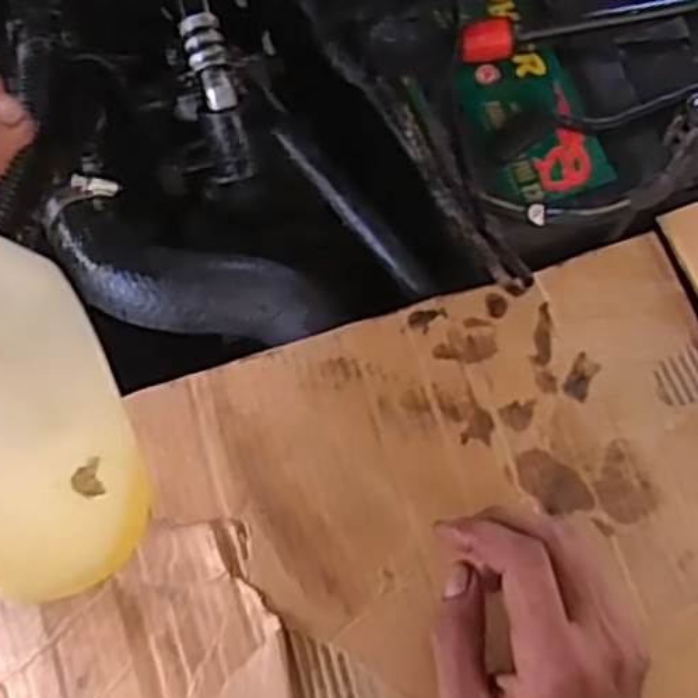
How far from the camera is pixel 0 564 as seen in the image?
31.6 cm

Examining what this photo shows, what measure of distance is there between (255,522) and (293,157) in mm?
213

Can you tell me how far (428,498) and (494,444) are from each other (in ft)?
0.147

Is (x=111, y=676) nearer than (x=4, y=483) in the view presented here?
No

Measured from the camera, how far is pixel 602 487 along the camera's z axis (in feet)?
1.512

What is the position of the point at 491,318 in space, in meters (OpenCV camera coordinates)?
(0.079, -0.017, 0.482)

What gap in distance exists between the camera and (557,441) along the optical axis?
0.468 metres

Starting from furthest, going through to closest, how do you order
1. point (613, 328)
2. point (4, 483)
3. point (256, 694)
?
1. point (613, 328)
2. point (256, 694)
3. point (4, 483)

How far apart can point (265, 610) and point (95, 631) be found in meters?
0.083

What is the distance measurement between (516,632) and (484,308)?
173 millimetres

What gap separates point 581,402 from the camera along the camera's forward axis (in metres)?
0.475

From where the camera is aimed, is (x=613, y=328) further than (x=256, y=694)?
Yes

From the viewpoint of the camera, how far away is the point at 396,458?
18.37 inches

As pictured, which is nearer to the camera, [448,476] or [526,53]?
[448,476]

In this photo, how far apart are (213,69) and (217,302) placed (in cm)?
15.4

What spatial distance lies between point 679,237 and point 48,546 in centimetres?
34.9

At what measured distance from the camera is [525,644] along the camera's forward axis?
15.06 inches

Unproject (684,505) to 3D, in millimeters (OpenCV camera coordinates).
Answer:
(175, 81, 459)

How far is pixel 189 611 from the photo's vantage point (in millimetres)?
450

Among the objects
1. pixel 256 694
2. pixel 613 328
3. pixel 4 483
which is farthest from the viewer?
pixel 613 328

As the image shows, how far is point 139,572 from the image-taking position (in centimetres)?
45.5

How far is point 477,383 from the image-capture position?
0.476 metres

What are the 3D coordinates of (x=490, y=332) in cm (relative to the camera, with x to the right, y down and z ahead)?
(7.8, -1.0, 48.0)
